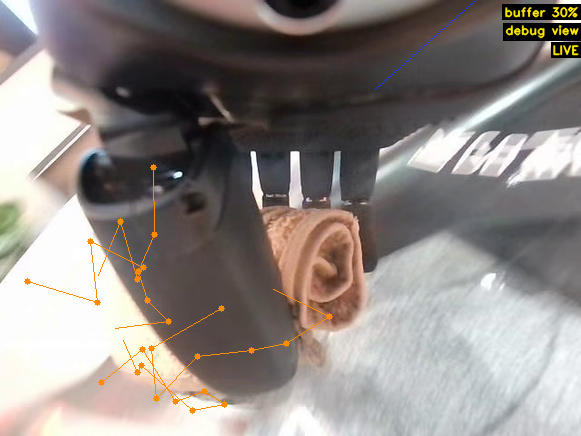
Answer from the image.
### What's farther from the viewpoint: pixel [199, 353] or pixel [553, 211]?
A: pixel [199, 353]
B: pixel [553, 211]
B

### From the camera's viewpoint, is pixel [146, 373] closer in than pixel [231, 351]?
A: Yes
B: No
B

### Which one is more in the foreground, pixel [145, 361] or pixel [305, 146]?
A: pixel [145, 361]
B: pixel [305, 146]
B

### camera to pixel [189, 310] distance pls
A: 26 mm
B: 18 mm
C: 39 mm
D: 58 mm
D

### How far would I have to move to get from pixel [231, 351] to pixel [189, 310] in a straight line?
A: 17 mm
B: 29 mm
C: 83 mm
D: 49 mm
A

